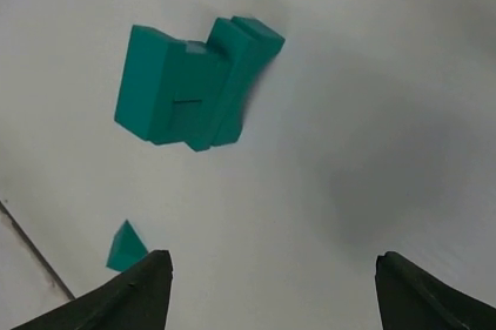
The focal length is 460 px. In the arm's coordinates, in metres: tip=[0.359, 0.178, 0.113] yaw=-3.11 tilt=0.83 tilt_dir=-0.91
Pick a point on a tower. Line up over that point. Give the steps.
Tower: pixel (192, 81)
Going straight down, the gripper lands at: (400, 189)
Gap right in the image ≈ -0.087 m
Gap up in the image ≈ 0.059 m
Image right, in the arm's axes = (cos(yaw), sin(yaw)) = (cos(-3.11), sin(-3.11)) = (-1.000, -0.032)
Image up, in the arm's axes = (-sin(yaw), cos(yaw)) = (0.032, -1.000)
Move = gap right × image right + gap up × image up = -0.087 × (-1.000, -0.032) + 0.059 × (0.032, -1.000) = (0.089, -0.056) m
Target = tip + move = (0.359, 0.178) + (0.089, -0.056) = (0.448, 0.122) m
Length of the move = √(0.089² + (-0.056)²) = 0.105 m
Lined up before moving (within 0.02 m)? 0.105 ≥ 0.02, so no
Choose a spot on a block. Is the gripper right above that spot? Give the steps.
Block: pixel (125, 247)
Going straight down, the gripper lands at: (400, 189)
Gap right in the image ≈ -0.216 m
Gap up in the image ≈ -0.067 m
Image right, in the arm's axes = (cos(yaw), sin(yaw)) = (cos(-3.11), sin(-3.11)) = (-1.000, -0.032)
Image up, in the arm's axes = (-sin(yaw), cos(yaw)) = (0.032, -1.000)
Move = gap right × image right + gap up × image up = -0.216 × (-1.000, -0.032) + (-0.067) × (0.032, -1.000) = (0.214, 0.074) m
Target = tip + move = (0.359, 0.178) + (0.214, 0.074) = (0.573, 0.252) m
Length of the move = √(0.214² + 0.074²) = 0.226 m
Lined up (within 0.02 m)? 0.226 ≥ 0.02, so no
